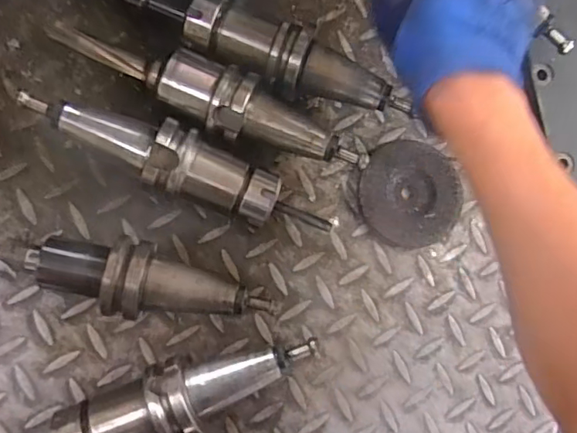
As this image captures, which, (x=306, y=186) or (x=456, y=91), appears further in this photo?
(x=306, y=186)

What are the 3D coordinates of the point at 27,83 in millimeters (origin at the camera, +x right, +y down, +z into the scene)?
(-206, -103, 450)

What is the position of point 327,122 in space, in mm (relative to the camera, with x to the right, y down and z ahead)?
(36, -81, 476)

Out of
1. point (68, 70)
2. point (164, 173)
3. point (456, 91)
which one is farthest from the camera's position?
point (68, 70)

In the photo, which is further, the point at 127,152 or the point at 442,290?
the point at 442,290

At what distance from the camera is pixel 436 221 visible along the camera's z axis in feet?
1.516

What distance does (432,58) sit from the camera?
0.347 m

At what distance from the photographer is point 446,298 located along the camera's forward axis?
0.459 m

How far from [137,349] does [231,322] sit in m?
0.077

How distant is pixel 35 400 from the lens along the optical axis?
0.412m

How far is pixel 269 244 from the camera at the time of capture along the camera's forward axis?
45.2cm

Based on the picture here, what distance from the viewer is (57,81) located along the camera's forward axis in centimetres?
45.4

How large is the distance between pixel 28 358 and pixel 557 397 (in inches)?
14.83

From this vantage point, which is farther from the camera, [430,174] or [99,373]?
[430,174]

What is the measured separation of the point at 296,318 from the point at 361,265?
73 mm

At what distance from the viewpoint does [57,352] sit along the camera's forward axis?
1.381 feet

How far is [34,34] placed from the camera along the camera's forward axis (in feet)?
1.505

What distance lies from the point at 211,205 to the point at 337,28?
7.97 inches

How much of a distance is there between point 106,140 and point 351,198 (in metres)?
0.202

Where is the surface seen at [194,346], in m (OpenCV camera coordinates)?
(-0.076, 0.108, 0.432)

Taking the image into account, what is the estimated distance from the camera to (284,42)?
1.374 ft

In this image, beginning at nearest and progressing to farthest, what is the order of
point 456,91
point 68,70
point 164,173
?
point 456,91
point 164,173
point 68,70

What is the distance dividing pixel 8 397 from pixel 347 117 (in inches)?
14.03
